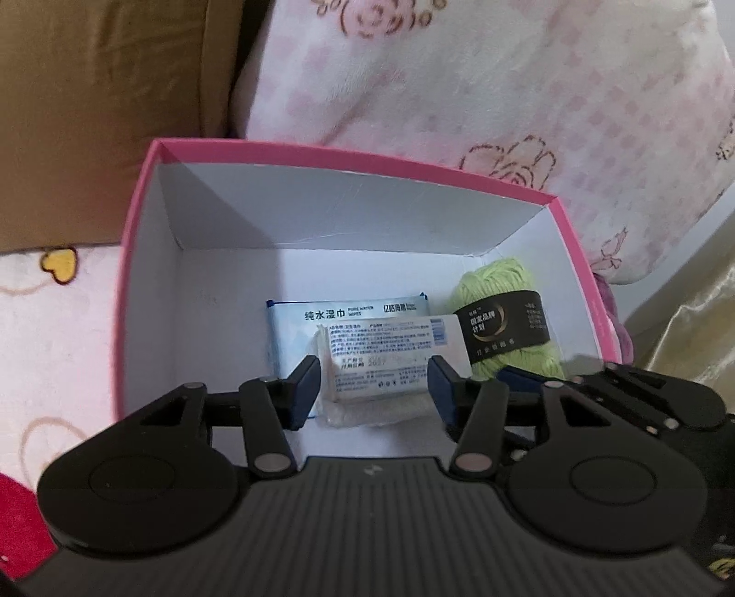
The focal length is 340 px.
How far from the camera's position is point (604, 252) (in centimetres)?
33.8

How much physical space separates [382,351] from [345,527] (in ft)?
0.433

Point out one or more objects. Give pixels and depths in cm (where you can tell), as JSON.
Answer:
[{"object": "green yarn ball", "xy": [500, 321], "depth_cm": 22.7}, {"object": "pink box", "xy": [137, 256], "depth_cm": 12.8}, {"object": "white tissue pack", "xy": [381, 362], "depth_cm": 17.4}, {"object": "pink patterned bedspread", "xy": [55, 331]}]

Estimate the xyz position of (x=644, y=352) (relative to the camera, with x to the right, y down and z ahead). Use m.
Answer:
(0.548, 0.133, 0.510)

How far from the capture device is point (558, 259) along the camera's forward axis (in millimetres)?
251

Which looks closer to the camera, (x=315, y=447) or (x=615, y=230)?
(x=315, y=447)

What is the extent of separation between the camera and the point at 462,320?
246 mm

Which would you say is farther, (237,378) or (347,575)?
(237,378)

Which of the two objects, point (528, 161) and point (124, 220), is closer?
point (124, 220)

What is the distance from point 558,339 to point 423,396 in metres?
0.135

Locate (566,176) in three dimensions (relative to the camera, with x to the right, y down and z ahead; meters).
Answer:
(0.173, -0.096, 0.255)

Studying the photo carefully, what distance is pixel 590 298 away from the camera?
8.76 inches

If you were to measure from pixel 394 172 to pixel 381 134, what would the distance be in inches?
1.08

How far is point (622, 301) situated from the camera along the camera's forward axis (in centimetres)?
72.7

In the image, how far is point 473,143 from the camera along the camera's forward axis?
213 millimetres

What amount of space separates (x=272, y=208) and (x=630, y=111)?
29.7 cm

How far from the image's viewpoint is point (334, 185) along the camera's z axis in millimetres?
199

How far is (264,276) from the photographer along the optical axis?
24.6 centimetres
